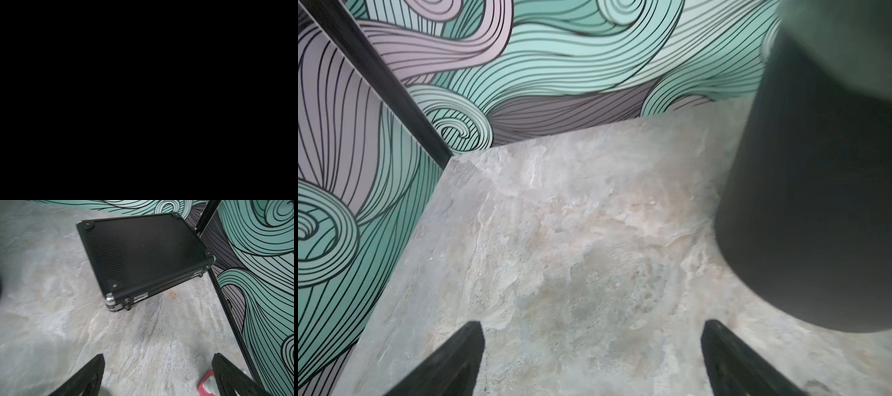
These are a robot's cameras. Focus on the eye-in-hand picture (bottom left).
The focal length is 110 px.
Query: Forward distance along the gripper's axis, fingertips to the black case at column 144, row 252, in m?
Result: 0.207 m
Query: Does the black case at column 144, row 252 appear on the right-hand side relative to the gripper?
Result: no
